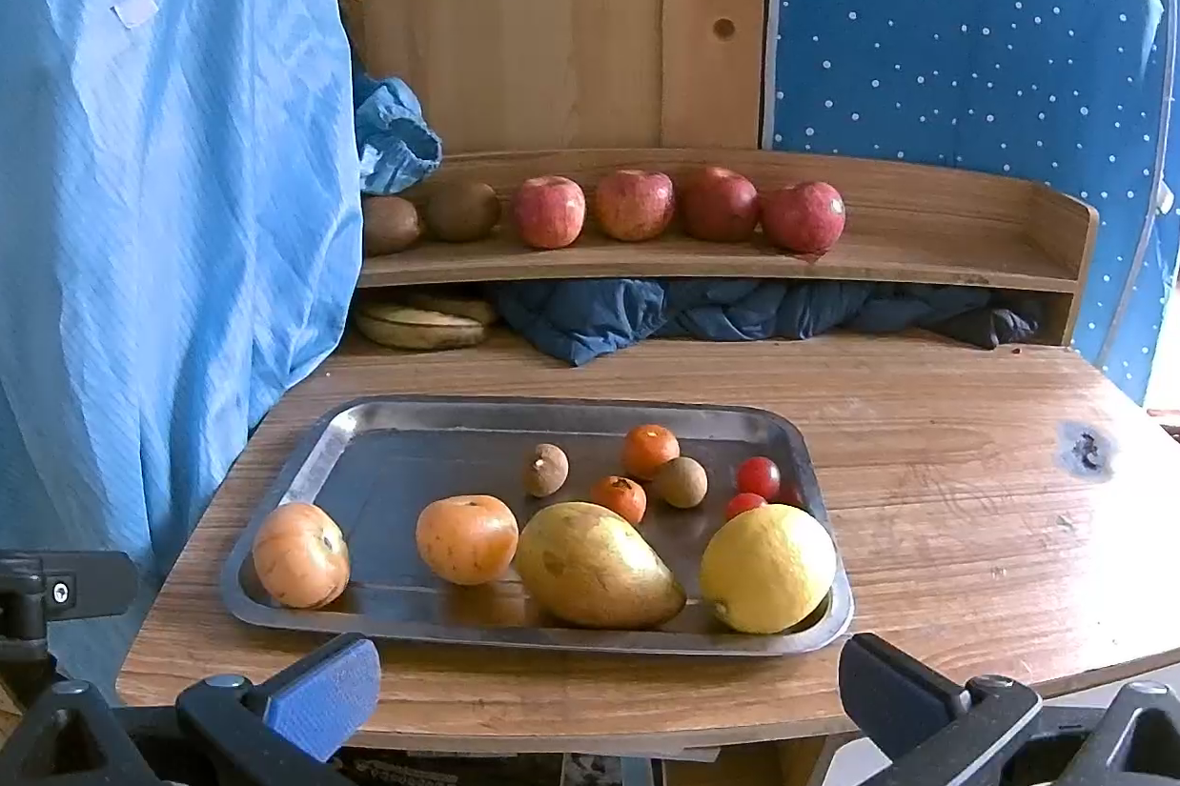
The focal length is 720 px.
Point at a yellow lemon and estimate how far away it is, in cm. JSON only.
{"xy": [767, 570], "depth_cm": 28.4}
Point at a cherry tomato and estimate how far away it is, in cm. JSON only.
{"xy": [756, 475], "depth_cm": 38.4}
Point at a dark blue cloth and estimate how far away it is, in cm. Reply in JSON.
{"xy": [577, 320], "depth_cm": 53.4}
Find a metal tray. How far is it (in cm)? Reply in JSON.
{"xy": [380, 458], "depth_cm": 42.1}
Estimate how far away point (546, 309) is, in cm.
54.4
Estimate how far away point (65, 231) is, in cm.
27.9
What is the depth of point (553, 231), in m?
0.525
